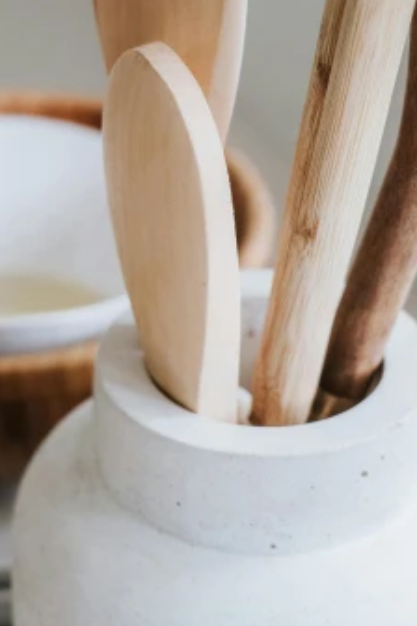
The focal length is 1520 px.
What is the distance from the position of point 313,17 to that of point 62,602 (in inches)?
16.6

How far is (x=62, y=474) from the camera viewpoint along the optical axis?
37cm

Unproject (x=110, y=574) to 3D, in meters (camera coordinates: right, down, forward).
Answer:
(-0.02, 0.06, 0.34)

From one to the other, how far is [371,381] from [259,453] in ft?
0.17

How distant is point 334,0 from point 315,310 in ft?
0.23

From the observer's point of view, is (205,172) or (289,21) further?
(289,21)

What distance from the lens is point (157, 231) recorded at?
0.32m

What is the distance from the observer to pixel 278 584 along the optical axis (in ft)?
1.09

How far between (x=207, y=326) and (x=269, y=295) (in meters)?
0.06

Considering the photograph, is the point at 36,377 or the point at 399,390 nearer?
the point at 399,390

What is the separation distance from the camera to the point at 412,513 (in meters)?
0.35

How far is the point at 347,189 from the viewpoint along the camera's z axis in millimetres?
301

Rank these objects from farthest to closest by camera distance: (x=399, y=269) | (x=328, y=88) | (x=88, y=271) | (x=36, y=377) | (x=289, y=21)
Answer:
(x=289, y=21) → (x=88, y=271) → (x=36, y=377) → (x=399, y=269) → (x=328, y=88)

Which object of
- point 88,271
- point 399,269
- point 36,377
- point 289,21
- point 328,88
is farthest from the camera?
point 289,21

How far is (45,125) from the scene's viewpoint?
0.61 meters

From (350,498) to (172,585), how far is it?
0.14 feet

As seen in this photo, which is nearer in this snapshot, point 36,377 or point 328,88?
point 328,88

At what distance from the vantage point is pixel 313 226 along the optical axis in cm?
31

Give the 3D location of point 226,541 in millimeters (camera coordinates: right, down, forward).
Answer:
(4, 50, 333)

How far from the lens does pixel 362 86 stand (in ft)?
0.93

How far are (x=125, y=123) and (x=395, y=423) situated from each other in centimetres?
9

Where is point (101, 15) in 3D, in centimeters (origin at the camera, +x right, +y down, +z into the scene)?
(-3, -7, 36)

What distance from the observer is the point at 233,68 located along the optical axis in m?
0.33
